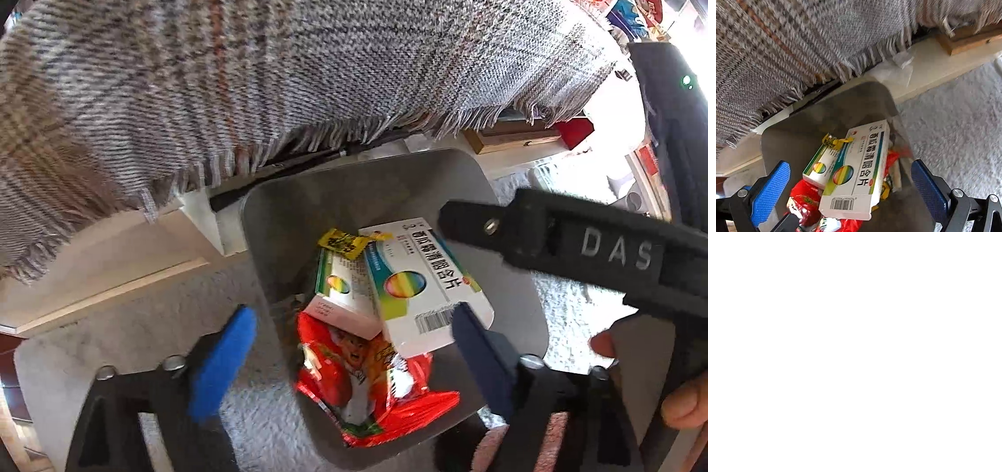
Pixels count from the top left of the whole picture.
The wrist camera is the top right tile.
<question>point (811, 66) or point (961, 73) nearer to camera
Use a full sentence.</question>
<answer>Of point (811, 66) and point (961, 73), the shallower in depth is point (811, 66).</answer>
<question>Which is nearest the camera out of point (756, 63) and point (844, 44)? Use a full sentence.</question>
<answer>Of the two, point (756, 63) and point (844, 44), the one nearest the camera is point (756, 63).</answer>
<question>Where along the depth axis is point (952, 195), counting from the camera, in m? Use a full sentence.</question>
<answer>Point (952, 195) sits 0.062 m from the camera.</answer>
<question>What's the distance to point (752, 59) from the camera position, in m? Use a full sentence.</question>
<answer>The estimated depth of point (752, 59) from the camera is 0.086 m.</answer>
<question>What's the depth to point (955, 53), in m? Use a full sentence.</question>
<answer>In this image, the depth of point (955, 53) is roughly 0.315 m.</answer>
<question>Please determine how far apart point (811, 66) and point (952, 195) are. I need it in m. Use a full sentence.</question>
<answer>The estimated distance from point (952, 195) to point (811, 66) is 0.142 m.</answer>
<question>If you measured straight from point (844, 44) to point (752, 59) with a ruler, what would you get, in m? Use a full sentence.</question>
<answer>The segment joining point (844, 44) and point (752, 59) has a length of 0.075 m.</answer>
